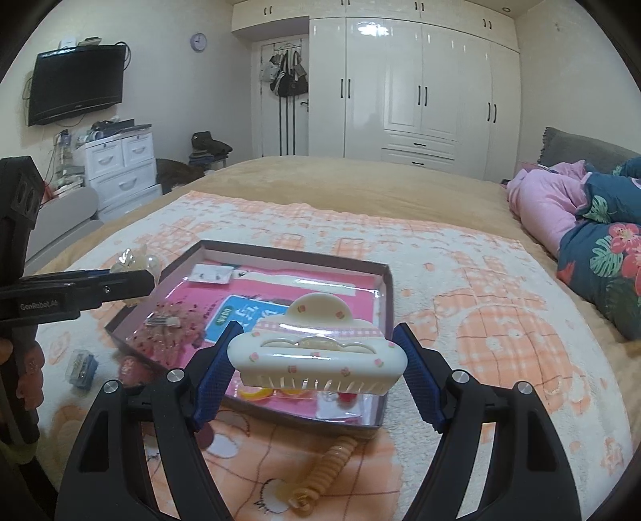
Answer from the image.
How far does the camera sit from the spot at (202, 278)?
a. 55.8cm
b. 32.6cm
b
What's the depth of the spot at (506, 149) in this frame?
a. 271.3cm
b. 187.2cm
c. 569.8cm
d. 393.2cm
b
Find the distance between the spot at (278, 144) and the camera.
a. 170.3cm
b. 307.5cm
b
